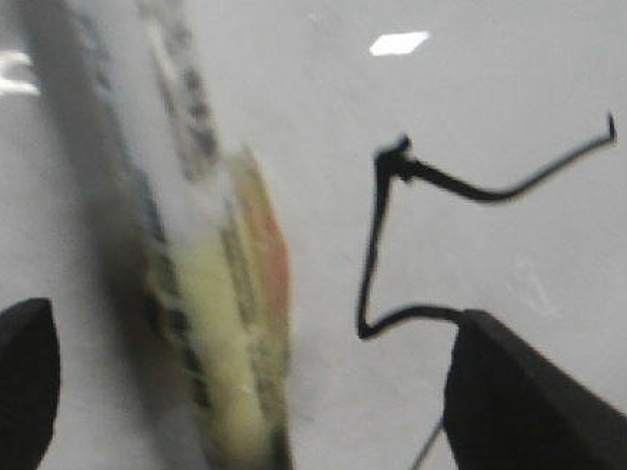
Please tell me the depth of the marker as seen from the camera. about 10.0 centimeters
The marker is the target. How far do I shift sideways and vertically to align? 0.6 centimeters to the left, 2.6 centimeters up
